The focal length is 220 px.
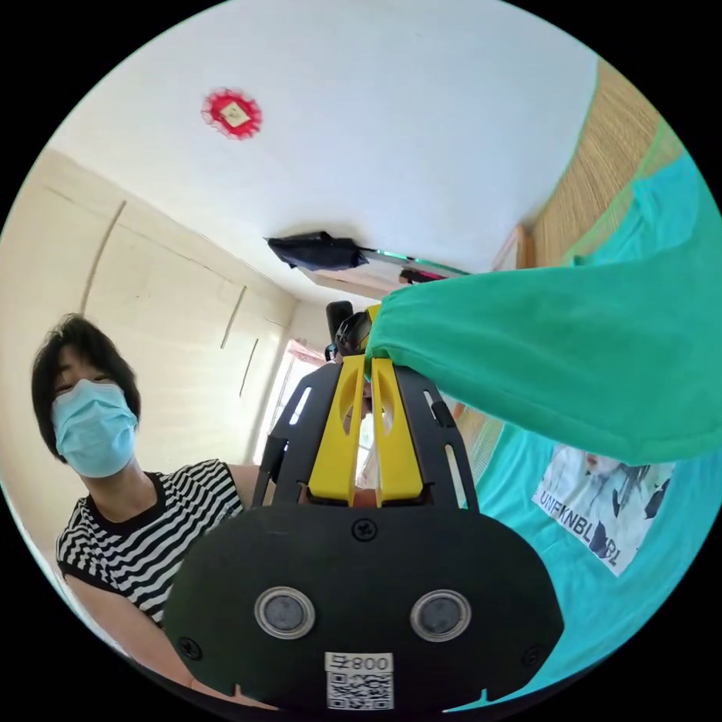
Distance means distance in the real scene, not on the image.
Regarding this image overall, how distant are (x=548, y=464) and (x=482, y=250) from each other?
59.91 inches

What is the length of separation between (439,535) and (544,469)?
582 mm

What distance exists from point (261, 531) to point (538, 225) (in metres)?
1.365

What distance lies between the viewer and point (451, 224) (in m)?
1.236

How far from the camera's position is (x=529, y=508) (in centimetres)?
34.9

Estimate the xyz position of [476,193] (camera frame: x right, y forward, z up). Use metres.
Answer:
(0.630, 0.872, 0.920)

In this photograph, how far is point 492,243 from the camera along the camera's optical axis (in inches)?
47.39

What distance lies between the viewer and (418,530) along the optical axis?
1.72 inches

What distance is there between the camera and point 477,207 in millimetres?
973

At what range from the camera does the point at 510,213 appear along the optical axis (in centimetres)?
87.5

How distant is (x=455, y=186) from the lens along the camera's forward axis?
2.927ft

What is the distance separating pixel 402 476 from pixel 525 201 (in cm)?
137.7

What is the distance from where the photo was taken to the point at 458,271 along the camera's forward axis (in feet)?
5.800

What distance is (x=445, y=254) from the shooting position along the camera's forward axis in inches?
64.62

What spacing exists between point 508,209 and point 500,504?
1385mm

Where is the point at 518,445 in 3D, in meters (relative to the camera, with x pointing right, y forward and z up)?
(0.487, 0.528, -0.260)

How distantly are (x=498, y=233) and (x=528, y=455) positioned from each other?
1.318m

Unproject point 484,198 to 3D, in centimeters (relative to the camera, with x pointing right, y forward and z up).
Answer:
(67.7, 87.6, 90.2)
